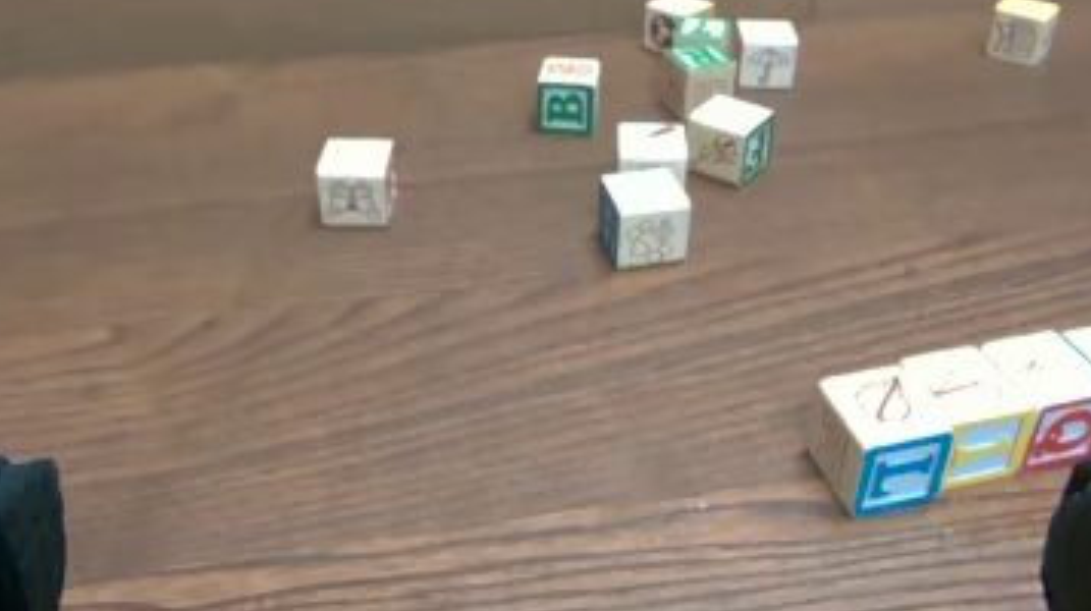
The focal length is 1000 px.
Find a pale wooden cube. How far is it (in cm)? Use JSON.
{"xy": [352, 163], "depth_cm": 43.9}
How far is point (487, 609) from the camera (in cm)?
28.0
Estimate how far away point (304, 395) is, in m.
0.354
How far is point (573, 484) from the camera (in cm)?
31.8
